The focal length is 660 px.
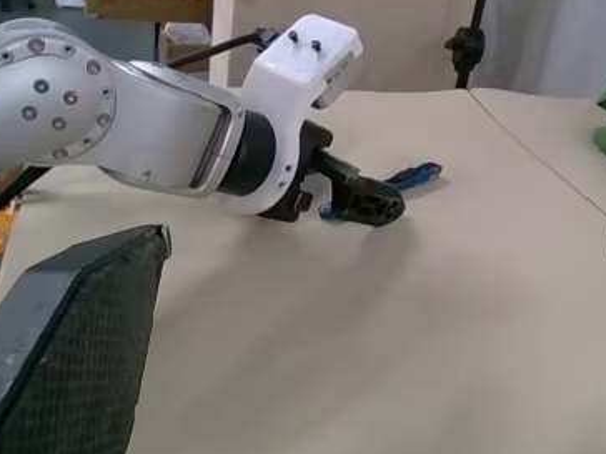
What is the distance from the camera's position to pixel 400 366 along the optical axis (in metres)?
0.305

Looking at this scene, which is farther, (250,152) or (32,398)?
(250,152)

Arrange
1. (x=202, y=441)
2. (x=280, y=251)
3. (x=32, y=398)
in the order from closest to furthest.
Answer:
1. (x=32, y=398)
2. (x=202, y=441)
3. (x=280, y=251)

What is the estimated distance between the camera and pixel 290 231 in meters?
0.395

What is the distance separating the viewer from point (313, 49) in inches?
13.72

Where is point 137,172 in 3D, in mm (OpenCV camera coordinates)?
(-74, -26, 302)

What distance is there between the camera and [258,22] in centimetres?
90.4

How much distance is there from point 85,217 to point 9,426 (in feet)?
1.109

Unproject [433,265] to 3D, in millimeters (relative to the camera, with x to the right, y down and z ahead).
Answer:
(77, 22, 381)

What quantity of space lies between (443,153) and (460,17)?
1.844ft

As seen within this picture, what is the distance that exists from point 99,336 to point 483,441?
0.743 feet

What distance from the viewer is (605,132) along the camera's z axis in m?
0.564

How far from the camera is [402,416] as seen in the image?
27.8cm

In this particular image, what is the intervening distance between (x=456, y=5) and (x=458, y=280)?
0.736 metres

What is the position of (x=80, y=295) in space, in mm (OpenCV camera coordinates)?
(-24, 7, 75)

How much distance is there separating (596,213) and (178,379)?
32.9 centimetres

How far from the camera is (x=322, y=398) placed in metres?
0.284

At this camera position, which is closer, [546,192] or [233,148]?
[233,148]

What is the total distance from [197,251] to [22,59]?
141 mm

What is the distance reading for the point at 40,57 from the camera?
0.261m

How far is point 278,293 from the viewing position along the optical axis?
343 millimetres

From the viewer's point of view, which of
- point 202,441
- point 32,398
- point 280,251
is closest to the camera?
point 32,398

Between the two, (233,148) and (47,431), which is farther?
(233,148)
